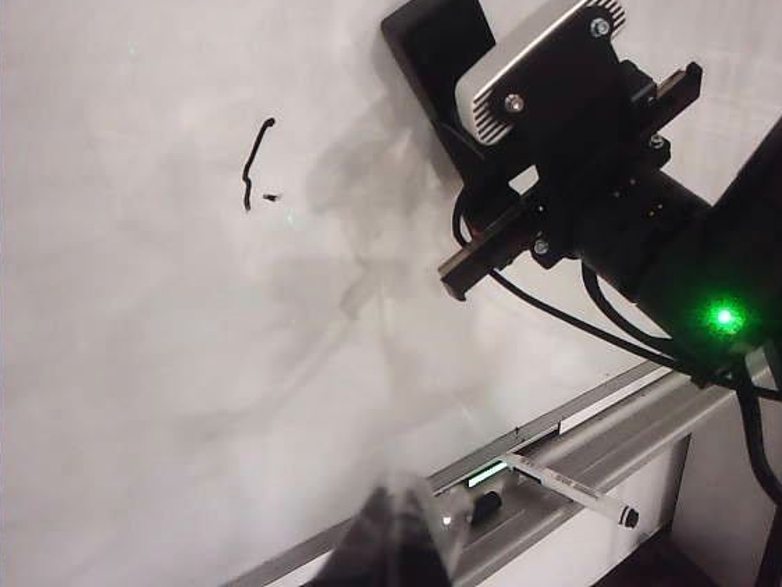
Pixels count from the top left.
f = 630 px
Depth-wise, along the approach, the stroke located at column 255, row 163 lies in front of the fingers by 24.0 cm.
In the gripper's forward direction, the gap from the tips to the whiteboard located at column 163, row 380 measures 19.2 cm.
The left/right gap between the gripper fingers and the stroke located at column 255, row 163 measures 9.3 cm left.
